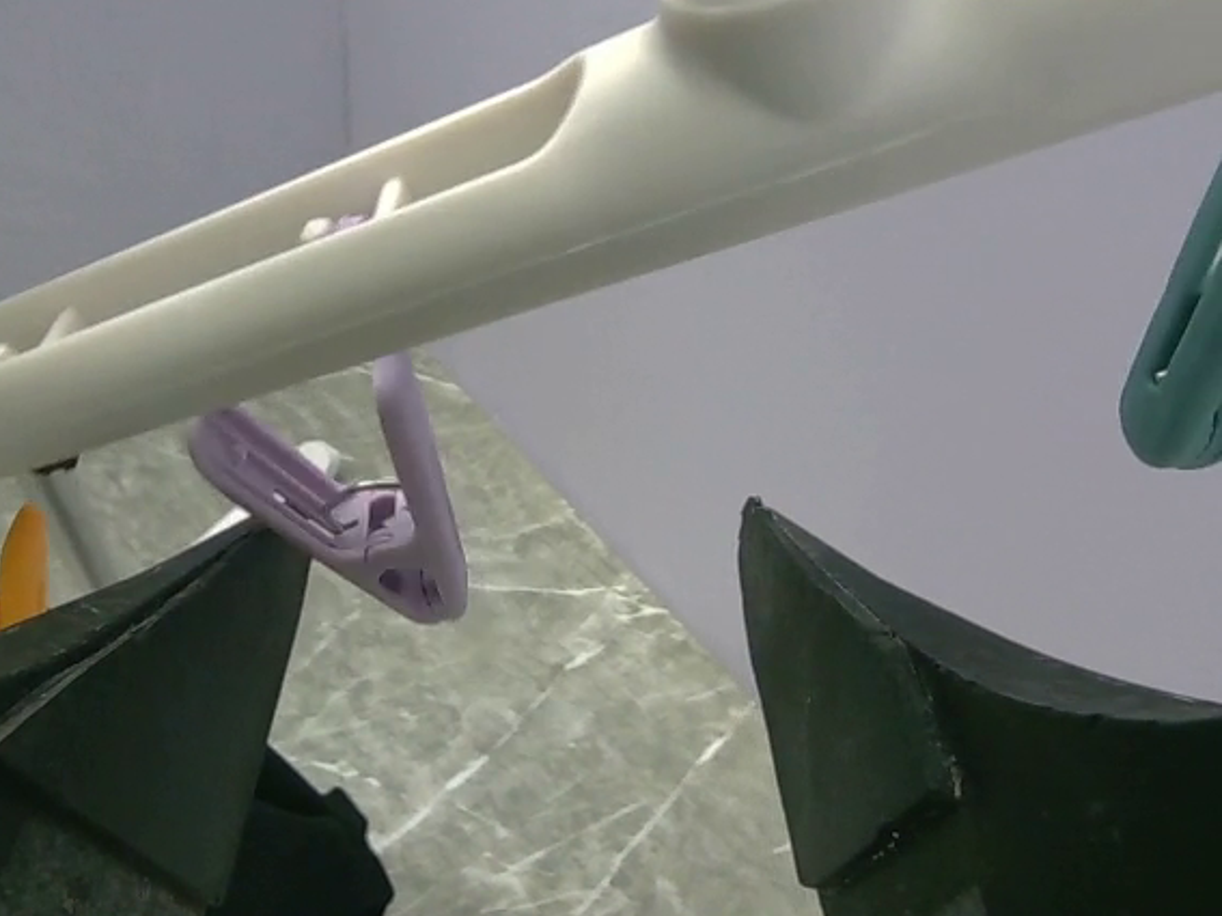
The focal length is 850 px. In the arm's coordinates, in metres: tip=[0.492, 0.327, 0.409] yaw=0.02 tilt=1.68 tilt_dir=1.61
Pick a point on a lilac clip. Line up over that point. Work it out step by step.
Lilac clip: pixel (386, 537)
Going straight down, the gripper lands at: (518, 525)
Offset right in the picture ≈ -0.019 m
Offset up in the picture ≈ -0.021 m
Picture right, in the arm's axes = (cos(yaw), sin(yaw)) = (cos(0.02), sin(0.02)) = (1.000, 0.020)
Picture up, in the arm's axes = (-sin(yaw), cos(yaw)) = (-0.020, 1.000)
Move = offset right × picture right + offset up × picture up = -0.019 × (1.000, 0.020) + (-0.021) × (-0.020, 1.000) = (-0.019, -0.021) m
Goal = tip + move = (0.492, 0.327) + (-0.019, -0.021) = (0.473, 0.306) m
Length of the move = √((-0.019)² + (-0.021)²) = 0.028 m
Lined up before moving (within 0.02 m)? 0.028 ≥ 0.02, so no
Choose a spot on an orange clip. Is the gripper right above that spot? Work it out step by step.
Orange clip: pixel (3, 602)
Going straight down, the gripper lands at: (518, 525)
Offset right in the picture ≈ -0.093 m
Offset up in the picture ≈ -0.007 m
Picture right, in the arm's axes = (cos(yaw), sin(yaw)) = (cos(0.02), sin(0.02)) = (1.000, 0.020)
Picture up, in the arm's axes = (-sin(yaw), cos(yaw)) = (-0.020, 1.000)
Move = offset right × picture right + offset up × picture up = -0.093 × (1.000, 0.020) + (-0.007) × (-0.020, 1.000) = (-0.093, -0.009) m
Goal = tip + move = (0.492, 0.327) + (-0.093, -0.009) = (0.399, 0.318) m
Length of the move = √((-0.093)² + (-0.009)²) = 0.093 m
Lined up (within 0.02 m)? 0.093 ≥ 0.02, so no
